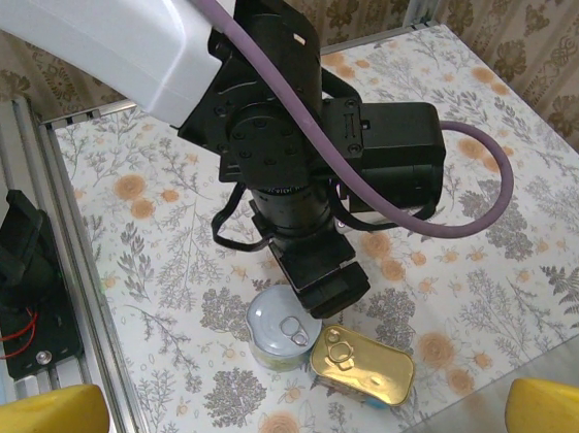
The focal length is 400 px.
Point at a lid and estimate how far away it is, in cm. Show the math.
Location: (284, 330)
Opposite edges: (256, 296), (305, 352)
Size in the image = sqrt((305 - 256)^2 + (352 - 296)^2) = 74 px
Real size ≈ 7.3 cm
Distance from the camera = focal length * real size / size in the image = 400 * 7.3 / 74 = 39.5 cm
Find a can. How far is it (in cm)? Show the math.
Location: (366, 370)
Opposite edges: (314, 348), (410, 388)
Size in the image = sqrt((410 - 314)^2 + (388 - 348)^2) = 104 px
Real size ≈ 9.9 cm
Distance from the camera = focal length * real size / size in the image = 400 * 9.9 / 104 = 38.1 cm
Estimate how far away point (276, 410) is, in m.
0.413
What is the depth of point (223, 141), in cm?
20.3
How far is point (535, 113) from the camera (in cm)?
65.9
